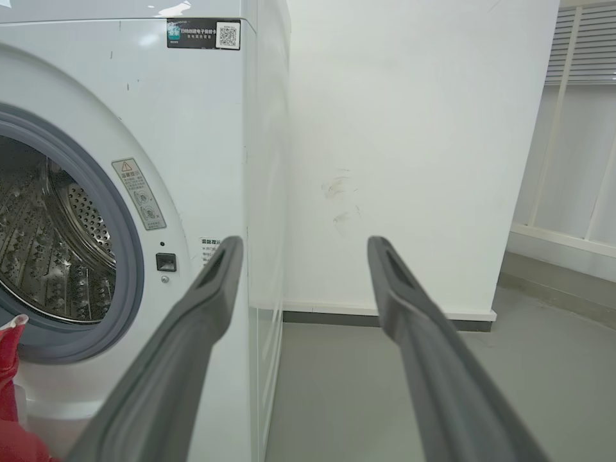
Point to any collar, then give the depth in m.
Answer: no collar in this image
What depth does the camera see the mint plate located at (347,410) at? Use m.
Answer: not in view
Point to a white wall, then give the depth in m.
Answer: (405,128), 0.86 m
